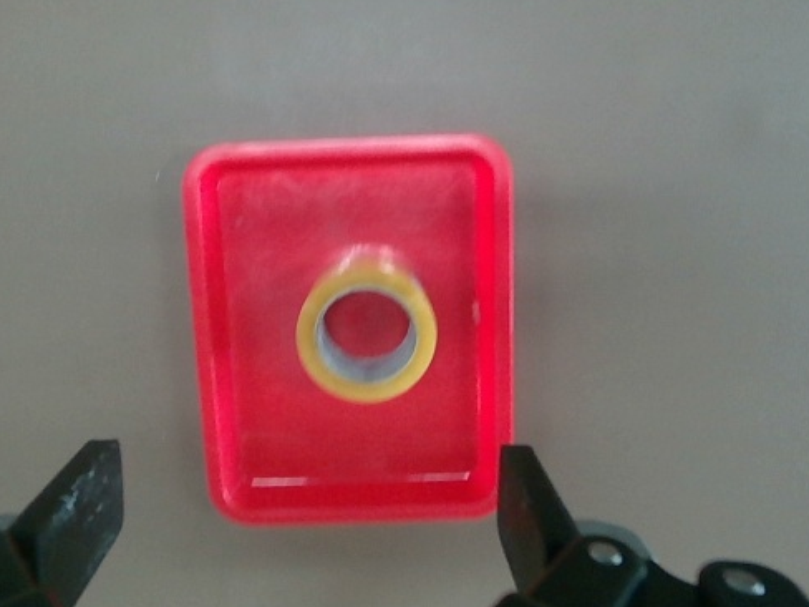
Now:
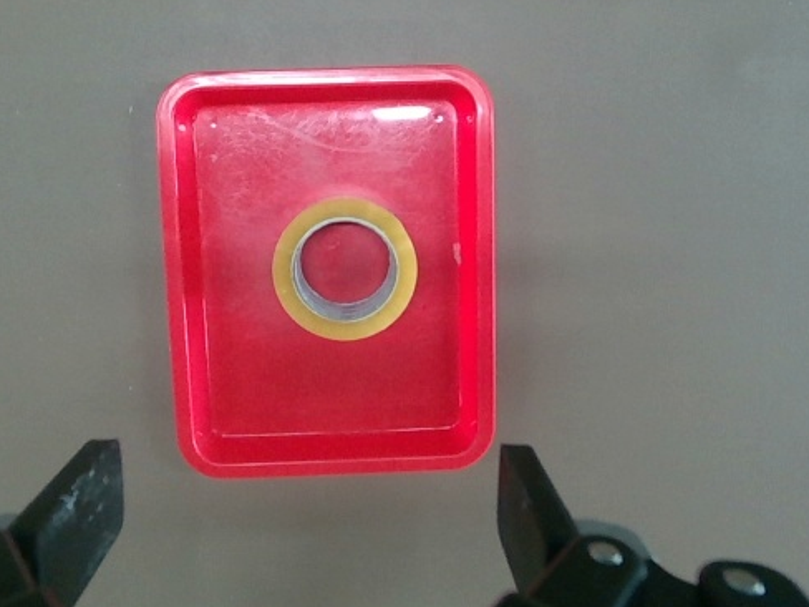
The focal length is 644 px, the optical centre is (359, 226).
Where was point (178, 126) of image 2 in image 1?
[203, 195]
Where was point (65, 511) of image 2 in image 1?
on the gripper
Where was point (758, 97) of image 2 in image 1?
[780, 156]
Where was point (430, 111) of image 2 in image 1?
[450, 174]
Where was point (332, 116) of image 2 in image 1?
[353, 181]
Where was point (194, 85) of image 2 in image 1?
[219, 156]
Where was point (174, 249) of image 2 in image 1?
[202, 313]
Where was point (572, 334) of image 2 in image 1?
[590, 389]
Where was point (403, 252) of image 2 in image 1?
[423, 317]
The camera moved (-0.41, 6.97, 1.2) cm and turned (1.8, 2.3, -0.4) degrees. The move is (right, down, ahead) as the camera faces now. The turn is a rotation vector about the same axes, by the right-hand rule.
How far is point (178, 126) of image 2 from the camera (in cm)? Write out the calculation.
In image 1: (203, 195)
Lens distortion: small
Corrected for the turn = (203, 195) rotated by (-1.8, -2.3, 0.4) degrees = (176, 214)
Parallax in y = 214 - 126 = 88 px
Pixels from centre = 214 - 226 = -12 px
Depth = (focal length * move down - pixels from centre * move ahead) / parallax = (644 * 6.97 - (-12) * 1.2) / 88 = (4488.68 - (-14.4)) / 88 = 4503.08 / 88 = 51.2 cm
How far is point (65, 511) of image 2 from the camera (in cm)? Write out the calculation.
In image 1: it moves with the camera, so can't triangulate
Estimated depth: about 12.2 cm
